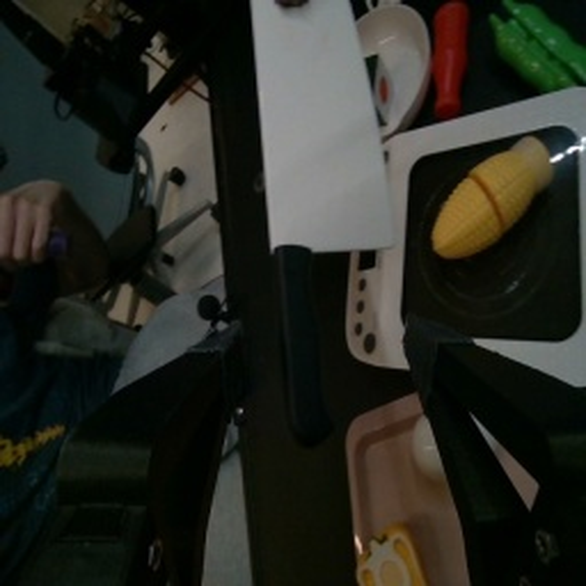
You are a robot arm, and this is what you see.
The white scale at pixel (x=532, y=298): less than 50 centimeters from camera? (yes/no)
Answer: Yes
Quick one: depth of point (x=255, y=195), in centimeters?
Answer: 42.4 centimeters
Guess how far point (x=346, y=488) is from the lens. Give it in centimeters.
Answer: 29.5 centimeters
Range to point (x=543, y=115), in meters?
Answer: 0.269 meters
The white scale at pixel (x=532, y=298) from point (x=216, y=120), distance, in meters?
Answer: 0.416 meters
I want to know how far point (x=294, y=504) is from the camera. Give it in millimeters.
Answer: 314 millimeters
